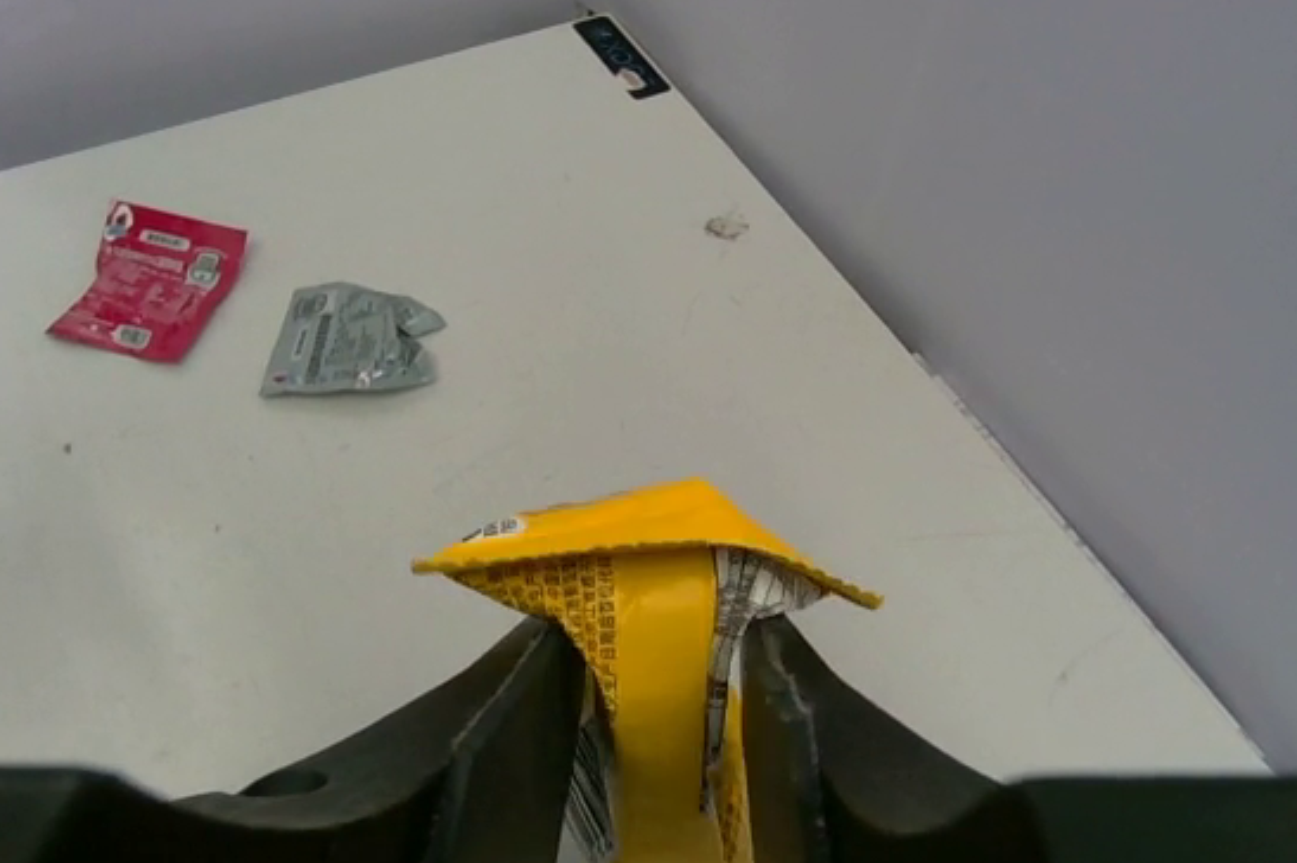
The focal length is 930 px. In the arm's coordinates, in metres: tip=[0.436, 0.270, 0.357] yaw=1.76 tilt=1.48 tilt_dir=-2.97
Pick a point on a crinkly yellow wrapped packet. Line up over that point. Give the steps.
Crinkly yellow wrapped packet: at (648, 553)
Spot straight below the gripper: (661, 617)
Offset right in the picture ≈ -0.004 m
Offset up in the picture ≈ -0.004 m
Picture right, in the arm's axes = (cos(yaw), sin(yaw)) = (cos(1.76), sin(1.76)) = (-0.188, 0.982)
Picture up, in the arm's axes = (-sin(yaw), cos(yaw)) = (-0.982, -0.188)
Move = offset right * picture right + offset up * picture up = -0.004 * (-0.188, 0.982) + (-0.004) * (-0.982, -0.188) = (0.005, -0.003) m
Target = tip + move = (0.436, 0.270) + (0.005, -0.003) = (0.441, 0.267) m
Length of the move = sqrt(0.005^2 + (-0.003)^2) = 0.006 m
Lined up before moving (within 0.02 m)? 0.006 < 0.02, so yes
